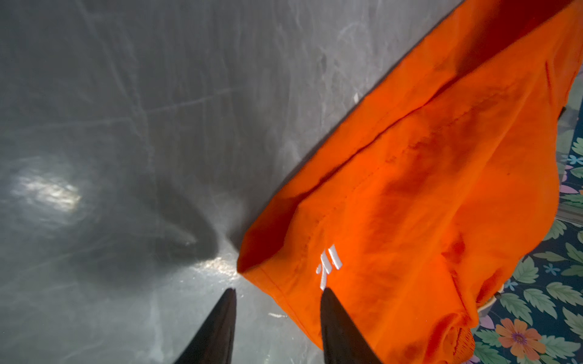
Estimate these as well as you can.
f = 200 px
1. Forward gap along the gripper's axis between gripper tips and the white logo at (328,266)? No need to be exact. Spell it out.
forty millimetres
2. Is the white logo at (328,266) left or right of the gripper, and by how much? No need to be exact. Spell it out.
right thirty-five millimetres
